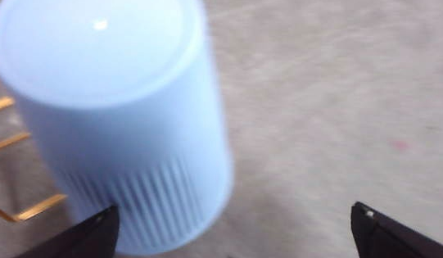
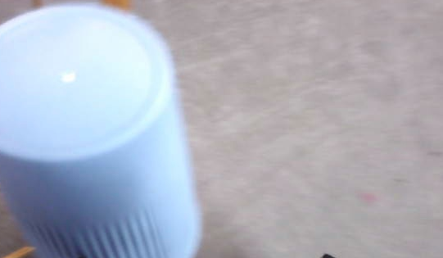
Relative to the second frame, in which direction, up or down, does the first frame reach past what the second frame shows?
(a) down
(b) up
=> a
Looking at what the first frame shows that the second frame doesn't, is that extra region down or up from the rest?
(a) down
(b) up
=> a
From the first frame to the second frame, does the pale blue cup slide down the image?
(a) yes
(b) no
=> a
